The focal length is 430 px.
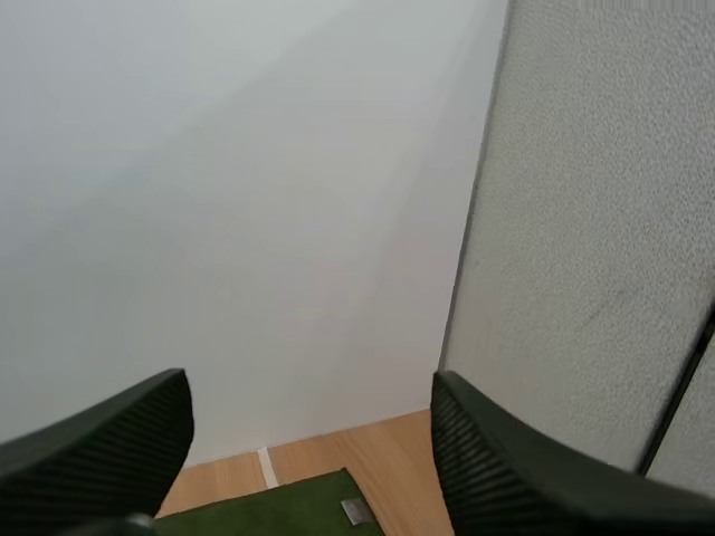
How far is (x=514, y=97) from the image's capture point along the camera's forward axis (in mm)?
464

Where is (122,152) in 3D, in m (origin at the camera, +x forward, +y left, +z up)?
(0.350, 0.196, 0.097)

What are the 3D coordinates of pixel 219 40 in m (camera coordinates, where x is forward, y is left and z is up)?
(0.345, 0.115, 0.186)

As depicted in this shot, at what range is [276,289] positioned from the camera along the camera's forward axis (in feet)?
1.519

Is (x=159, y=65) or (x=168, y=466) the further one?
(x=159, y=65)

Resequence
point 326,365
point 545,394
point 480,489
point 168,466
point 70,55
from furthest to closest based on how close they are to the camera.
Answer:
1. point 326,365
2. point 545,394
3. point 70,55
4. point 168,466
5. point 480,489

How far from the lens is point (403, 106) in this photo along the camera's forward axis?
0.440m

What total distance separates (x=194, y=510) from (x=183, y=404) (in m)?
0.441

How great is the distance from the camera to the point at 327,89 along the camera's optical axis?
1.312 ft

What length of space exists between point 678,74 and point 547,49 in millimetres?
128

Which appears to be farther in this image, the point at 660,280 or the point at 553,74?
the point at 553,74

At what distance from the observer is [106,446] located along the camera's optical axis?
7.9 centimetres

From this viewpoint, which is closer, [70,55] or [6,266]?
[70,55]

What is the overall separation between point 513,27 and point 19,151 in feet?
1.508

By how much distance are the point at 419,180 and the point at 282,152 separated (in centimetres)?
16.0

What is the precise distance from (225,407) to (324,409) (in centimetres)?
12.9

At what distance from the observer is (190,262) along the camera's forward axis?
0.412m

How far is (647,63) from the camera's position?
0.339 meters

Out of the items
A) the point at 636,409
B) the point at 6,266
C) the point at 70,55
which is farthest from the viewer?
the point at 636,409

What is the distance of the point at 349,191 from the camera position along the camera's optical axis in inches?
17.83

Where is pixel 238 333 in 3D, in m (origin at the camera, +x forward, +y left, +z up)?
(0.465, 0.133, -0.066)

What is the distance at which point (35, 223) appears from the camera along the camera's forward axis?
0.346 metres

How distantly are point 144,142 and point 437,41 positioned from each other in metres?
0.290
